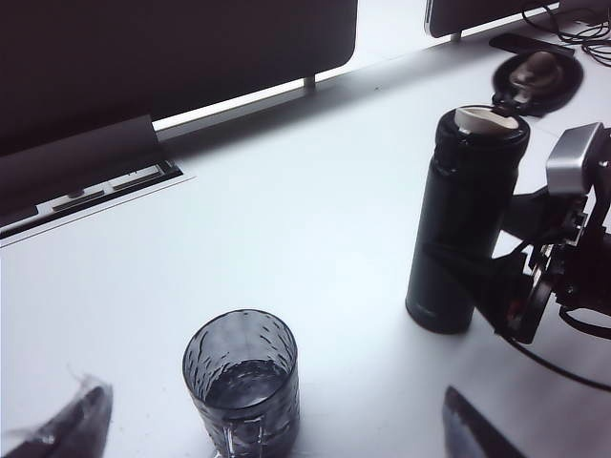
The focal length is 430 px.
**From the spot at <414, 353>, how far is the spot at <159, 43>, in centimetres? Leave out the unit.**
55

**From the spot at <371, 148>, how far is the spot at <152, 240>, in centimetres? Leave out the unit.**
35

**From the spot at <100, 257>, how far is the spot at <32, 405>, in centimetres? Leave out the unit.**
18

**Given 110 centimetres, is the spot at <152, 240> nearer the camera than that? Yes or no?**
Yes.

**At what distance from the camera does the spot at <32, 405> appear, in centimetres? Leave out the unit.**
37

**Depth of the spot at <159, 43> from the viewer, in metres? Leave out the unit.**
0.63

